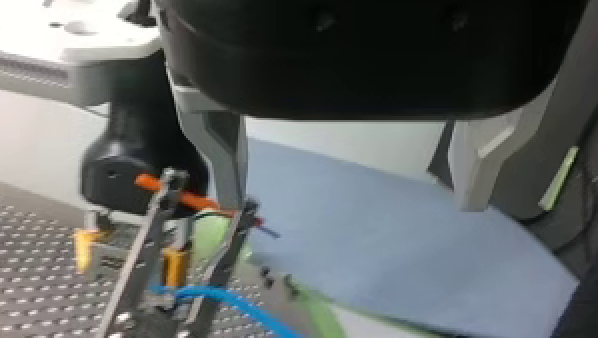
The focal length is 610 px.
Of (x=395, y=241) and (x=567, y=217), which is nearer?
(x=395, y=241)

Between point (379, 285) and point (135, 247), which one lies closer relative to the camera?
point (135, 247)

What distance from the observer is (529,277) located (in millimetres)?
962

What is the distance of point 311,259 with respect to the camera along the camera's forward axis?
794 millimetres

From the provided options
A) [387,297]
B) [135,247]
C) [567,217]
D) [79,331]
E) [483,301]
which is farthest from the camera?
[567,217]

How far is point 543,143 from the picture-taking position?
1.175 meters

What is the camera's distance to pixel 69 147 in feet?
3.508

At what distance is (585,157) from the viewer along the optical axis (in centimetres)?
109.6

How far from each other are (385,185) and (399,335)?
48.0 cm

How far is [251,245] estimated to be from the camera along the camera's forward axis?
769 millimetres

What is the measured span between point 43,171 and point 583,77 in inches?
39.31

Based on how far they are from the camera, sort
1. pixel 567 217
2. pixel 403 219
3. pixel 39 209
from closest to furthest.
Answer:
1. pixel 39 209
2. pixel 403 219
3. pixel 567 217

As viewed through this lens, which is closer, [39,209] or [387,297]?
[39,209]

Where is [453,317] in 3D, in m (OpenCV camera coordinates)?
(0.197, 0.189, 0.776)

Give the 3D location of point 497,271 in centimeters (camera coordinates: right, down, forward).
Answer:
(30.7, 15.8, 94.1)

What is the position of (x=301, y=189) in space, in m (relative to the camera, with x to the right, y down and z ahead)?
(0.003, 0.033, 1.002)

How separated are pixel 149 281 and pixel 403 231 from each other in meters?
0.803

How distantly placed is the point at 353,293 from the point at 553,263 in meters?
0.475

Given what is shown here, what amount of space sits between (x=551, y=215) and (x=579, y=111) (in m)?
0.201

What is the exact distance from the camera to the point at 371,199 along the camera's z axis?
41.28 inches

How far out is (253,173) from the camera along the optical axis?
1003 mm

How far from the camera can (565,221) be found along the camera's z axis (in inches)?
42.85

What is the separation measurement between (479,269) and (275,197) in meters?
0.333
